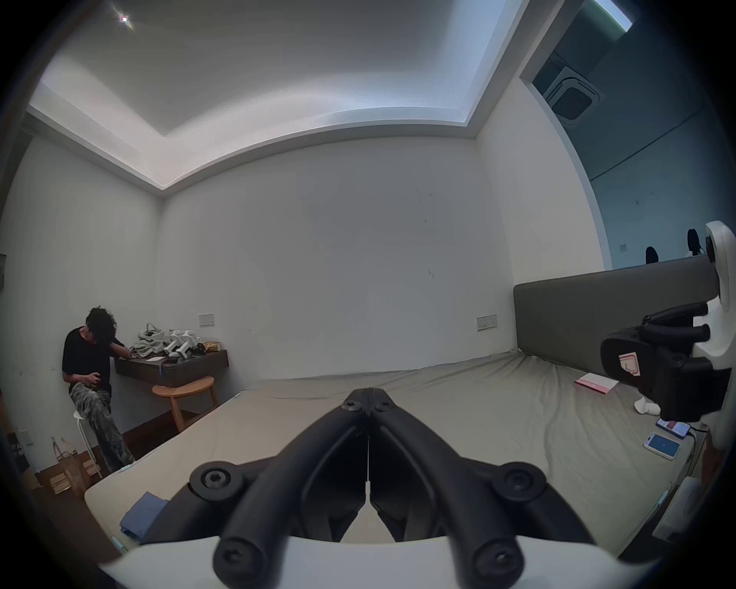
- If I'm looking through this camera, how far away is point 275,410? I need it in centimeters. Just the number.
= 96.5
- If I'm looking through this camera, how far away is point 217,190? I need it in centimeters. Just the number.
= 155.0
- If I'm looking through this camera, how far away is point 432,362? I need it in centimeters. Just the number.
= 145.7
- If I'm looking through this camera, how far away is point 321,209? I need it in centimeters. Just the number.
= 151.8
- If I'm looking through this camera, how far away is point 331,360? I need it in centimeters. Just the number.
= 147.1
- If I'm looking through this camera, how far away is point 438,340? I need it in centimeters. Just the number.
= 146.4
